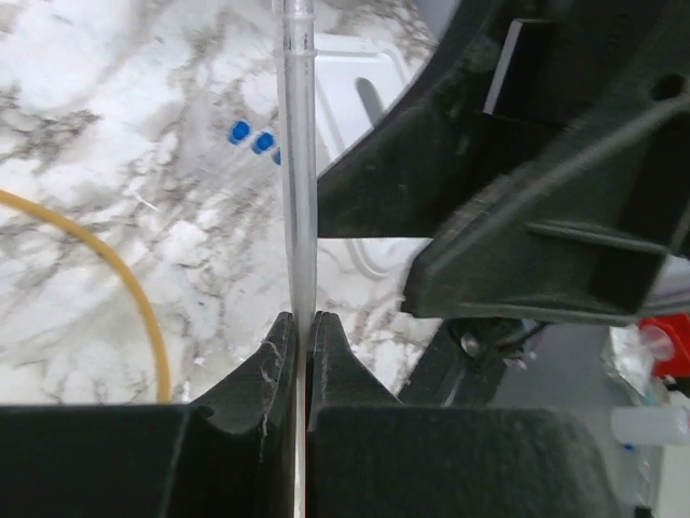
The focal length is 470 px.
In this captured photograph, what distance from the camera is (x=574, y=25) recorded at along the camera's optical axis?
15.6 centimetres

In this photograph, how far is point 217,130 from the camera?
0.434 meters

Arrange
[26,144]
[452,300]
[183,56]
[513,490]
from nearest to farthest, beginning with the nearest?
[513,490] < [452,300] < [26,144] < [183,56]

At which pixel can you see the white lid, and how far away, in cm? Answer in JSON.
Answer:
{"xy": [361, 76], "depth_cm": 58.0}

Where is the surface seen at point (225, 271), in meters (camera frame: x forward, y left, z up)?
(0.402, 0.104, -0.011)

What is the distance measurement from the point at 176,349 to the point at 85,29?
0.271 m

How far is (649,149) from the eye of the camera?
0.133 m

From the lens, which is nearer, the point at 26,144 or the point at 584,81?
the point at 584,81

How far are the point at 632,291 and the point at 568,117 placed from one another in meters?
0.061

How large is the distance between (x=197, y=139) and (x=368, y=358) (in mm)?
270

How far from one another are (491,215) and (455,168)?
2.79 inches

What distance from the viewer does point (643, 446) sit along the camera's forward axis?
33.47 inches

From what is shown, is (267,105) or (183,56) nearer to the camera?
(183,56)

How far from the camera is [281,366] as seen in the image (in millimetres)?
98

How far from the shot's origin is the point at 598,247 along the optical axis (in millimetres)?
139

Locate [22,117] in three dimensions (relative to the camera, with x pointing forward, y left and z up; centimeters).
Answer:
(32.8, 23.2, 10.2)

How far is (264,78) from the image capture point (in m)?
0.488

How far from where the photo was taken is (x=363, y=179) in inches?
5.93

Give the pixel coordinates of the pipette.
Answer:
(299, 162)
